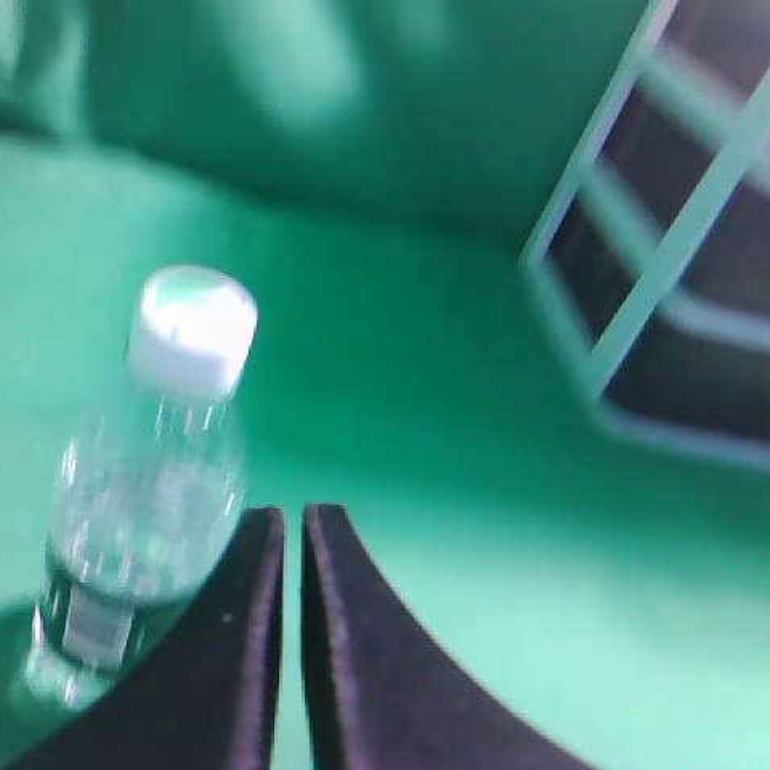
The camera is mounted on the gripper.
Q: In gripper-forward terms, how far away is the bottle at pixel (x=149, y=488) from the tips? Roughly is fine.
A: 10cm
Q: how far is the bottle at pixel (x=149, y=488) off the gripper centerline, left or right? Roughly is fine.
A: left 4cm
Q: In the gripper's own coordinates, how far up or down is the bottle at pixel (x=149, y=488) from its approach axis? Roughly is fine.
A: down 5cm
